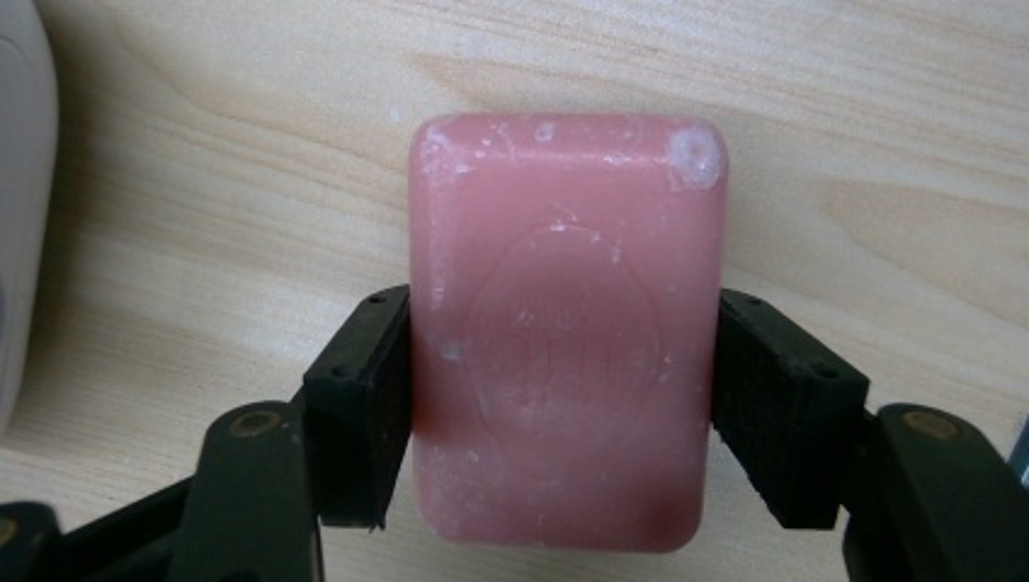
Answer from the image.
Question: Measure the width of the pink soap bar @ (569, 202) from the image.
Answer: roughly 4.6 centimetres

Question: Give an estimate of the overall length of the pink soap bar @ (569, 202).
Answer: roughly 6.7 centimetres

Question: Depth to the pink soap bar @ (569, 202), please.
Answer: roughly 7.5 centimetres

